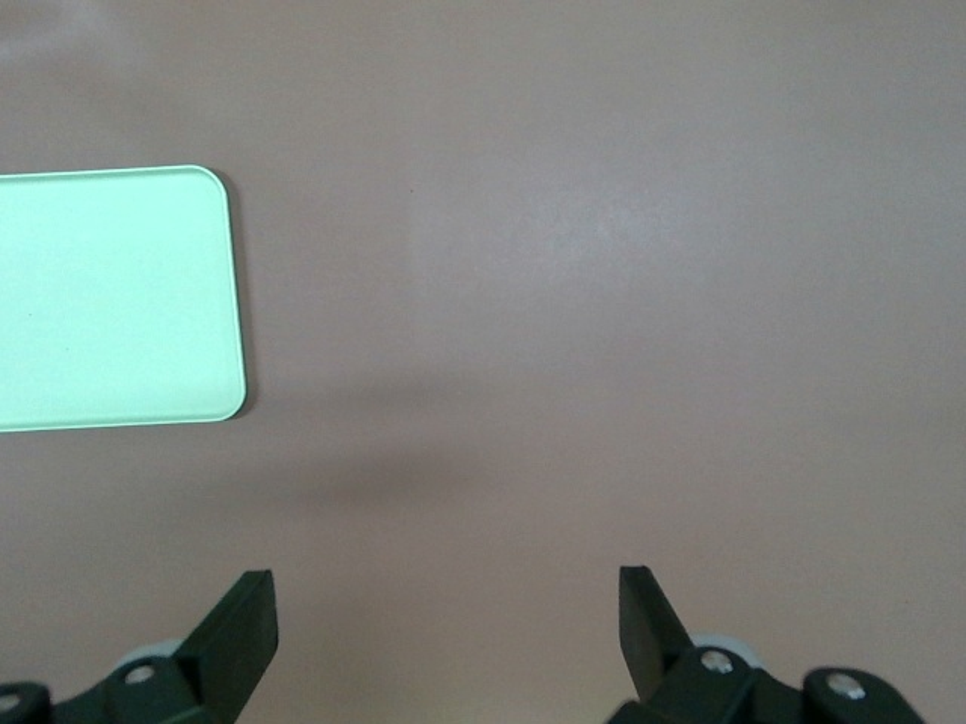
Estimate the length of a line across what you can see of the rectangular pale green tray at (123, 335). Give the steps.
Actual size ≈ 26.7 cm
Edges: (110, 171), (123, 424)
Apparent size = √((123 − 110)² + (424 − 171)²) = 253 px
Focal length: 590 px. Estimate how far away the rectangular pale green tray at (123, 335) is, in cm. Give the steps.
Depth = focal length × actual size ÷ apparent size = 590 × 26.7 ÷ 253 = 62.3 cm
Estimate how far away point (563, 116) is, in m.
0.590
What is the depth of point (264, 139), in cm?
59.5
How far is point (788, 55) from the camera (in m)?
0.580
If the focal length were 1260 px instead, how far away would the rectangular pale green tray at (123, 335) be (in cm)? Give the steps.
Depth = focal length × actual size ÷ apparent size = 1260 × 26.7 ÷ 253 = 133.0 cm
